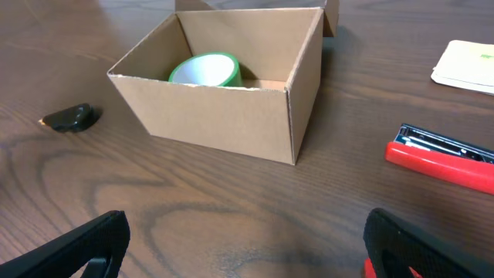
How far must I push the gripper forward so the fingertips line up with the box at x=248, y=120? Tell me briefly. 136 mm forward.
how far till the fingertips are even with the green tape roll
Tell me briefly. Approx. 267 mm.
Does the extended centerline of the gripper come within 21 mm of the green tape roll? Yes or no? no
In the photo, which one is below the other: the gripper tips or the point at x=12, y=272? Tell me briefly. The point at x=12, y=272 appears below the gripper tips in the photo.
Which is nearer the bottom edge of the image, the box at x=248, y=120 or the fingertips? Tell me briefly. The fingertips are closer to the bottom edge than the box at x=248, y=120.
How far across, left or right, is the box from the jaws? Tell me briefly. Roughly 2 mm right.
